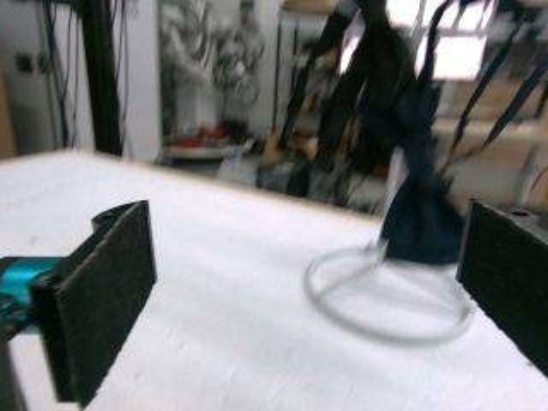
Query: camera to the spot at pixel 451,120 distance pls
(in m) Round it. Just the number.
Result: 1.44
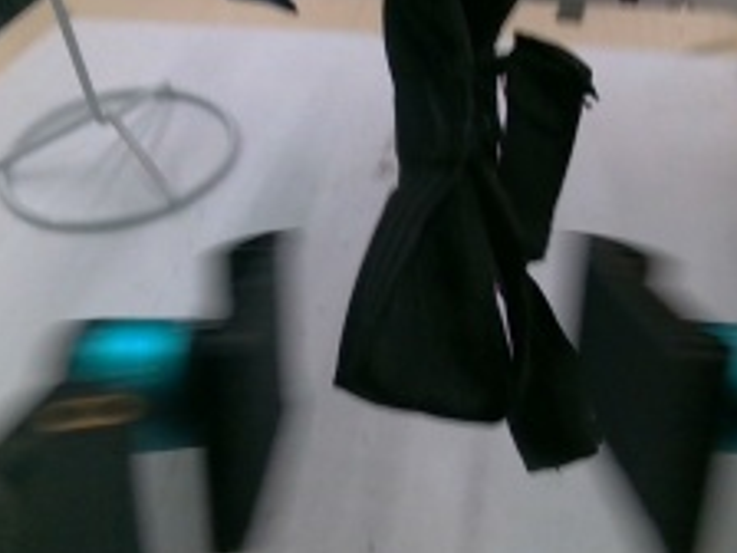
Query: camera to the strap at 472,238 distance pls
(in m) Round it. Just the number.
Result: 0.09
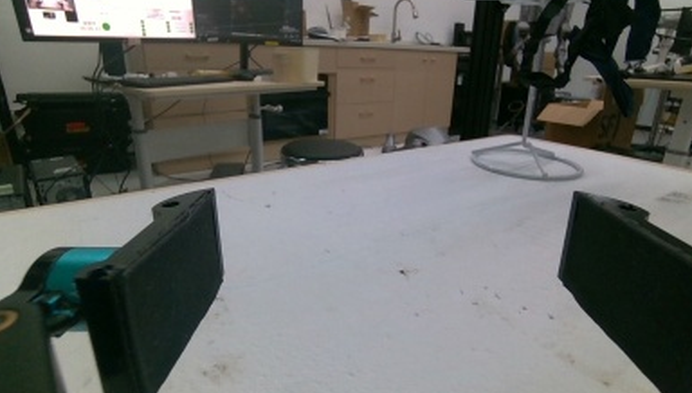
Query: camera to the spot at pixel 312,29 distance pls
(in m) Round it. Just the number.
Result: 2.92
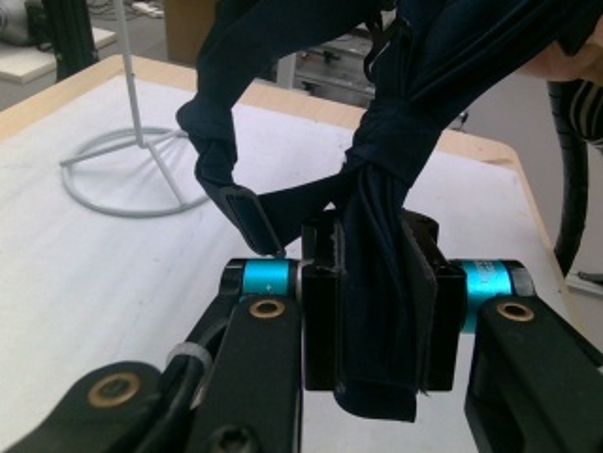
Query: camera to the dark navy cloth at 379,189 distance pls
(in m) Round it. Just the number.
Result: 0.09
